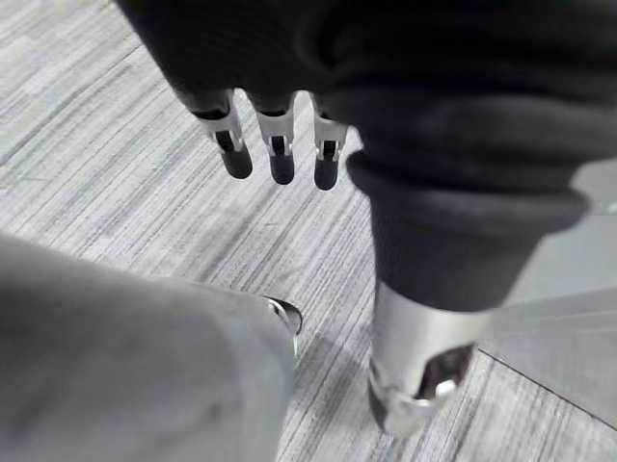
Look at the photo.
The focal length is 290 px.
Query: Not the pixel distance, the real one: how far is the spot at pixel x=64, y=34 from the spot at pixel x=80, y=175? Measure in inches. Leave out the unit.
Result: 16.1
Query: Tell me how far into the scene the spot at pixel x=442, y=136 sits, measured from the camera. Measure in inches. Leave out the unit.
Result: 1.7
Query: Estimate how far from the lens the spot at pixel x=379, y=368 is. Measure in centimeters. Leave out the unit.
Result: 7.4
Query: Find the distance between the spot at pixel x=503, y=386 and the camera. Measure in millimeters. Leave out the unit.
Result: 507
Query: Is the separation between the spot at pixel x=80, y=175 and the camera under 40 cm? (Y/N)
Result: N
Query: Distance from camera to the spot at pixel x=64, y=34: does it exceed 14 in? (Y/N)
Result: Y
